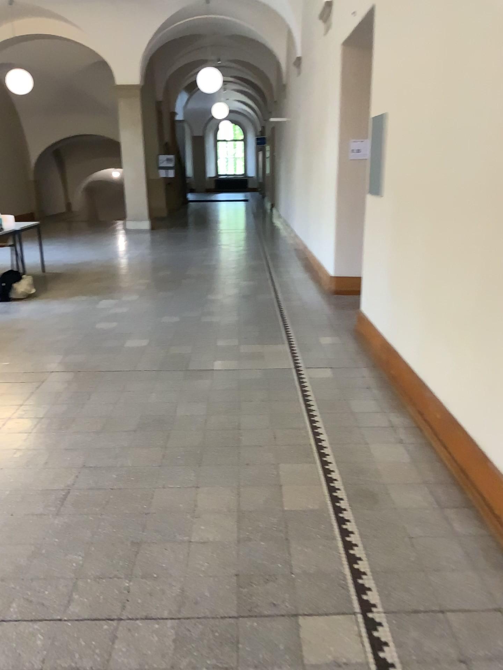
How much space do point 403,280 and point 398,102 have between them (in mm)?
1191

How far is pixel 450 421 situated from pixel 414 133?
5.61 ft

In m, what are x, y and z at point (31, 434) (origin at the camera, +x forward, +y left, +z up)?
(3.20, 1.26, -0.61)

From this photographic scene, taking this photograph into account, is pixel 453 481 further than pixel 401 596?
Yes

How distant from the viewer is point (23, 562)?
2156 mm

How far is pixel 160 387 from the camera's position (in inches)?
152

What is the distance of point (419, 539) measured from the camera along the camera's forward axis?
89.6 inches

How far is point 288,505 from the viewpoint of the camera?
2.52 m

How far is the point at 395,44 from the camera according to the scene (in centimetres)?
387

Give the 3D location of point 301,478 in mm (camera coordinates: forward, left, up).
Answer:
(2727, -248, -740)

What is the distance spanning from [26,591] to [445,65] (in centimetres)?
300

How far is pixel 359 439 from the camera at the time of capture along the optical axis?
10.2ft

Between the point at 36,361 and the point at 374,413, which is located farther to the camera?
the point at 36,361

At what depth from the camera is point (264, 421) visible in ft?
11.0

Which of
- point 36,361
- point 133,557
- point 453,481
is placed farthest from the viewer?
point 36,361

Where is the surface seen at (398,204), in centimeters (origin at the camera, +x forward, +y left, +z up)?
(372, -99, 82)

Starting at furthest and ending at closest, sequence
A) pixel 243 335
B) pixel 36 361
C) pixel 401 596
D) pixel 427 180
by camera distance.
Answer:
1. pixel 243 335
2. pixel 36 361
3. pixel 427 180
4. pixel 401 596

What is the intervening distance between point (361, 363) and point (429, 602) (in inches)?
97.4

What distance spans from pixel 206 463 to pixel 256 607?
1015 mm

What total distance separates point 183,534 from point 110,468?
678mm

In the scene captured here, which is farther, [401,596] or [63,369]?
[63,369]

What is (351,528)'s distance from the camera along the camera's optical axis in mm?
2340

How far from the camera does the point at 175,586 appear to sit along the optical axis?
2035mm
